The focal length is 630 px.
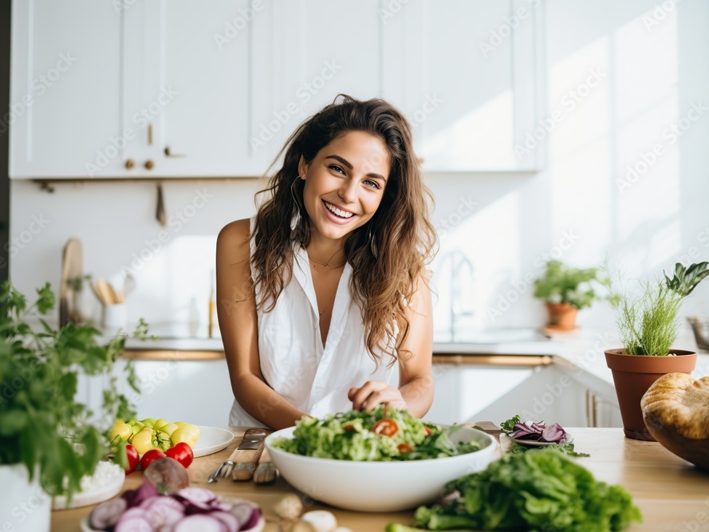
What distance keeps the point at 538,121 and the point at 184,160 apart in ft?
5.42

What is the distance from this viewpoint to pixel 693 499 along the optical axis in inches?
34.7

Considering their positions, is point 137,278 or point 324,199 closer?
point 324,199

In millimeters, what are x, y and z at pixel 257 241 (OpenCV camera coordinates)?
(-272, -69, 1746)

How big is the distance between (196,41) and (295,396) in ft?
6.38

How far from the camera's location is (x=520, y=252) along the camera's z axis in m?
3.24

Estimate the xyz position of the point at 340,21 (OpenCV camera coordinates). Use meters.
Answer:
(-0.06, -1.12, 2.89)

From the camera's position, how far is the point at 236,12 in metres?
2.92

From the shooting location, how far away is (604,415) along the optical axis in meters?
2.57

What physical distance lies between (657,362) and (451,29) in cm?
212

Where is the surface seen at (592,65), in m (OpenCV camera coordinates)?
(1.19, -1.00, 3.16)

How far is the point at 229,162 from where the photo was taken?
116 inches

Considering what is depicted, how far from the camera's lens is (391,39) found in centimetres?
289

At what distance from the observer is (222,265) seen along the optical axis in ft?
5.73

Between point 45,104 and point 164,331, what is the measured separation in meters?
1.24

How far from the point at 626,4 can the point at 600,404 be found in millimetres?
1990

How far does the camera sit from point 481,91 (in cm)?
288

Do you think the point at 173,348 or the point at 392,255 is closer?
the point at 392,255

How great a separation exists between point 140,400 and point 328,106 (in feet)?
5.57

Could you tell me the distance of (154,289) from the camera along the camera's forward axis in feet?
10.8

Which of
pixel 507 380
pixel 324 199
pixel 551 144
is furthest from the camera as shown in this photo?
pixel 551 144

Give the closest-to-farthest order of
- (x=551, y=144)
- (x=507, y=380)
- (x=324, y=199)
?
1. (x=324, y=199)
2. (x=507, y=380)
3. (x=551, y=144)

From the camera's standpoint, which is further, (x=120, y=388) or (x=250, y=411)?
(x=120, y=388)
